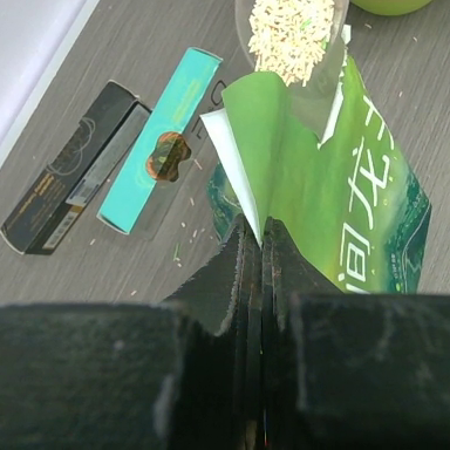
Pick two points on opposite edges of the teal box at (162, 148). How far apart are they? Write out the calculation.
Physical size ≈ 18.7 cm
Endpoints: (121, 232), (210, 54)
Apparent size = √((210 - 121)² + (232 - 54)²) = 199 px
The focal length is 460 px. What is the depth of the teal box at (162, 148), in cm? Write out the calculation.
Depth = focal length · physical size / apparent size = 460 · 18.7 / 199 = 43.2 cm
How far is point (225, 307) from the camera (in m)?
0.077
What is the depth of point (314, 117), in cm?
20.7
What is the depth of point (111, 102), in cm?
45.6
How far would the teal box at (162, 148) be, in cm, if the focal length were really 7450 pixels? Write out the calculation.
Depth = focal length · physical size / apparent size = 7450 · 18.7 / 199 = 700.1 cm
